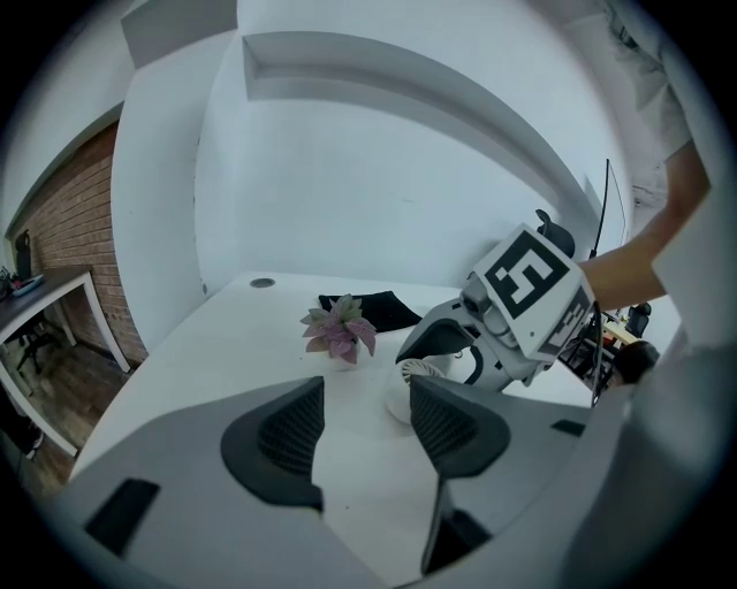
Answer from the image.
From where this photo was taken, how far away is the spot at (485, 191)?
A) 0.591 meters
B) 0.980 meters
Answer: A) 0.591 meters
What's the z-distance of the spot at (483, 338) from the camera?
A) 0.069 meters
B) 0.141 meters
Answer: B) 0.141 meters
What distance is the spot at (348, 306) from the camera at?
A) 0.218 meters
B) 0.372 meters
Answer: A) 0.218 meters
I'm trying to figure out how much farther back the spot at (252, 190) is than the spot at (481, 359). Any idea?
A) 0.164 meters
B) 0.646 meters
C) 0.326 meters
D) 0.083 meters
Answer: C) 0.326 meters
